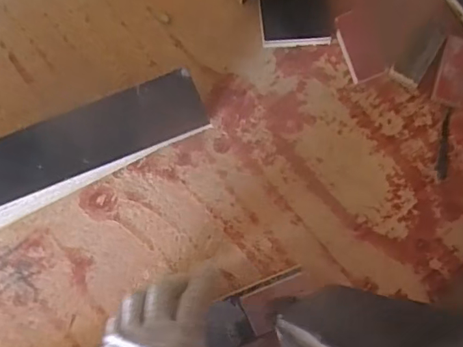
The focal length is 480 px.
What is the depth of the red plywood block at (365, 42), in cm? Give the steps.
Edges: (349, 10), (374, 78)
Actual size ≈ 6.8 cm
Size in the image = sqrt((374 - 349)^2 + (78 - 10)^2) = 72 px
Depth = focal length * actual size / size in the image = 480 * 6.8 / 72 = 45.3 cm
